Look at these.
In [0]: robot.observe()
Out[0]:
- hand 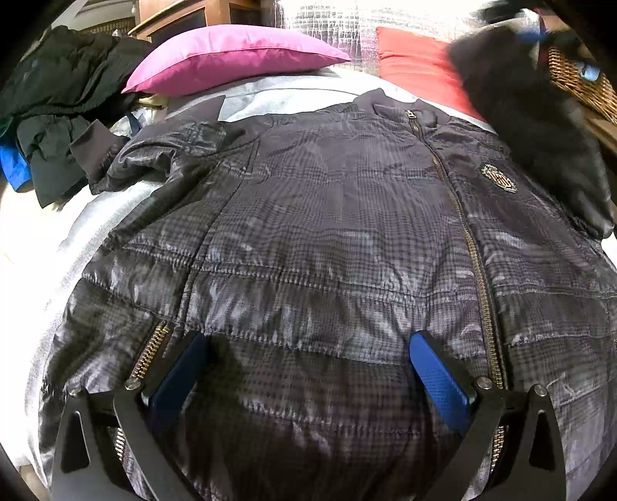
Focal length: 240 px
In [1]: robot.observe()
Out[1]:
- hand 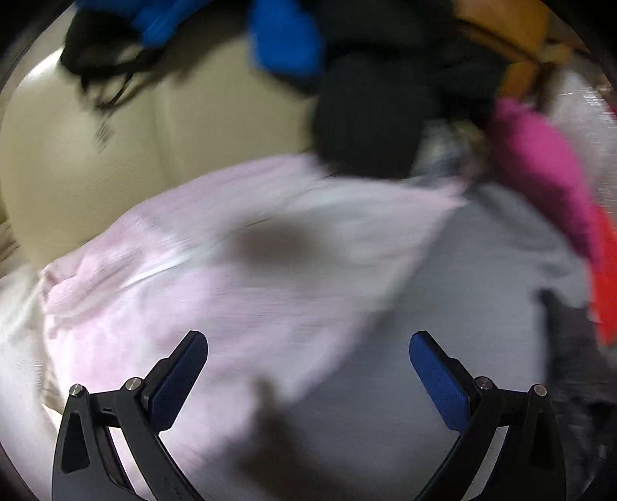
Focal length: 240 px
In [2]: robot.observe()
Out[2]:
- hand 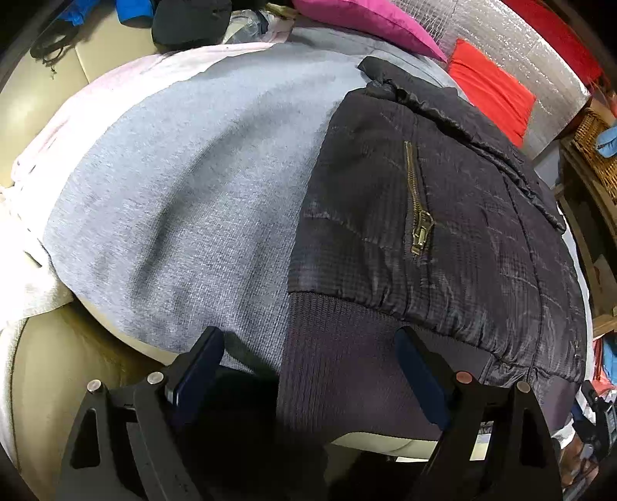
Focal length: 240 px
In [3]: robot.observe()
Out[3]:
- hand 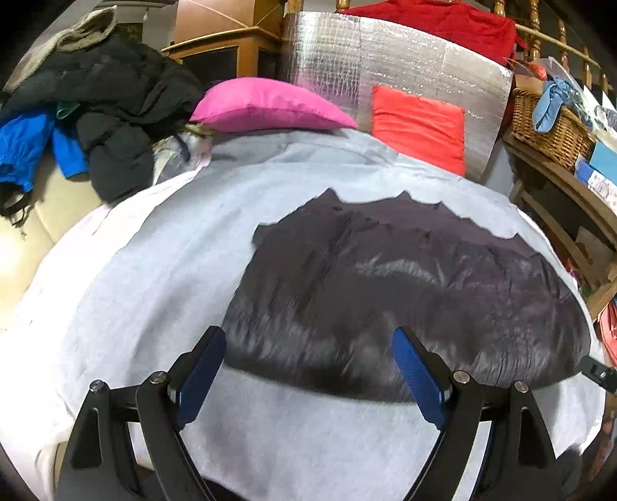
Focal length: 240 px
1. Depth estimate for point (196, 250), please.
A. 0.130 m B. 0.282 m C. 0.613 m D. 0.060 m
B. 0.282 m
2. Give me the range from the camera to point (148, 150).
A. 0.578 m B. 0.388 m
B. 0.388 m
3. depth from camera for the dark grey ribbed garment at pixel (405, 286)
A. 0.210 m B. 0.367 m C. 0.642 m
A. 0.210 m
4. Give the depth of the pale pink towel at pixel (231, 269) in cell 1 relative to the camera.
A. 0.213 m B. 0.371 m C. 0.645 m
A. 0.213 m
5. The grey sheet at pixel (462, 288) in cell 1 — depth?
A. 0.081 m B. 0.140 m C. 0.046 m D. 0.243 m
D. 0.243 m
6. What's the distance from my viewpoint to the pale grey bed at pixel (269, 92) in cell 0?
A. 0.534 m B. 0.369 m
B. 0.369 m
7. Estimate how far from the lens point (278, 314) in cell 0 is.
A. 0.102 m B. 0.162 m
A. 0.102 m
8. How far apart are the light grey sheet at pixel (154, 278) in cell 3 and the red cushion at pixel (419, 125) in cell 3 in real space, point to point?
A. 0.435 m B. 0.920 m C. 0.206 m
B. 0.920 m
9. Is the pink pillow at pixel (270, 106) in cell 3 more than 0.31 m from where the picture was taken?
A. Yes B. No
A. Yes
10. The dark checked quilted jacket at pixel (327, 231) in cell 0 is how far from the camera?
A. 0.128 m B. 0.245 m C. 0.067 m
A. 0.128 m
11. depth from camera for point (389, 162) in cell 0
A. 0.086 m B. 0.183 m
B. 0.183 m
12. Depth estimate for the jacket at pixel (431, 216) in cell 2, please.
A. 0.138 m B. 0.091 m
A. 0.138 m
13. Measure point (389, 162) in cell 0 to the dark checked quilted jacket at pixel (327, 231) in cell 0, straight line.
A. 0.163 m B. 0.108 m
B. 0.108 m
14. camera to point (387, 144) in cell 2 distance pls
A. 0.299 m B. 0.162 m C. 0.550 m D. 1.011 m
B. 0.162 m
